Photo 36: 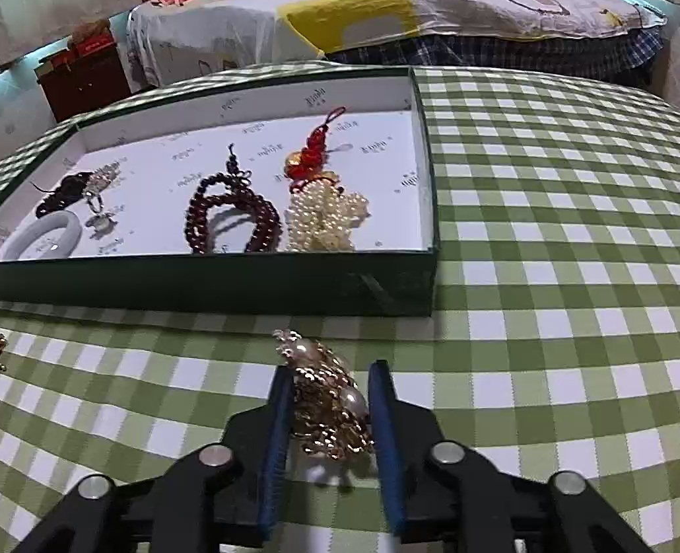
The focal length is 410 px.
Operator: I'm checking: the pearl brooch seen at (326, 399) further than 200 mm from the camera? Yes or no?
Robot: No
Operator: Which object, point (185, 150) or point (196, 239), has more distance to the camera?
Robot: Point (185, 150) is the more distant one.
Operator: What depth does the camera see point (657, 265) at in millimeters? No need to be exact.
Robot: Its depth is about 160 mm.
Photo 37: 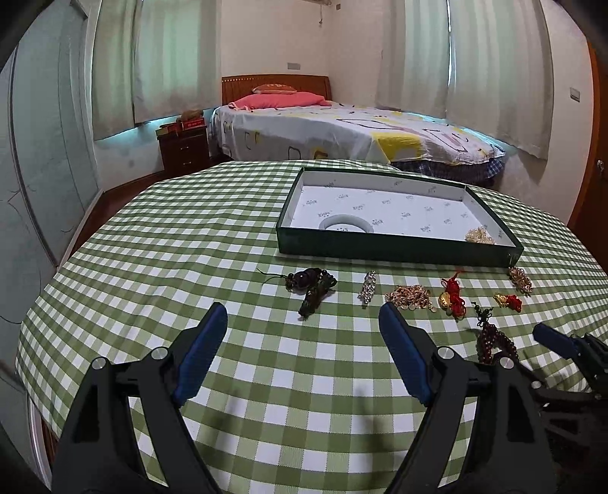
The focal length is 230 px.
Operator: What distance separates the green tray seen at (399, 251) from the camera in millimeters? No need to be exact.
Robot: Maybe 241 mm.
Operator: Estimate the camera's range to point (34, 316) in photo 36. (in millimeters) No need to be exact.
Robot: Approximately 185 mm.
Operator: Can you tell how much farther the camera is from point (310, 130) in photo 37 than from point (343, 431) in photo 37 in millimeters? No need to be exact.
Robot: Depth difference is 675 mm.
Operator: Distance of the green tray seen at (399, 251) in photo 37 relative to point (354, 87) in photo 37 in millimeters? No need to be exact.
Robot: Approximately 2724 mm.
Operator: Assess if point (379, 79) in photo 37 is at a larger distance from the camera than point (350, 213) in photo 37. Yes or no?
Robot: Yes
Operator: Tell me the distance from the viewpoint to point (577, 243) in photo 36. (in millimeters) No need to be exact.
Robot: Around 178 mm.
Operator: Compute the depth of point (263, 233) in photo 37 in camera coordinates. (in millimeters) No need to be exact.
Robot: 299 mm.
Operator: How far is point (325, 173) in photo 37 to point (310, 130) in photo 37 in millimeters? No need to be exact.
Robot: Around 480 mm.
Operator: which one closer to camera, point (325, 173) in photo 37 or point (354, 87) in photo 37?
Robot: Closer: point (325, 173) in photo 37
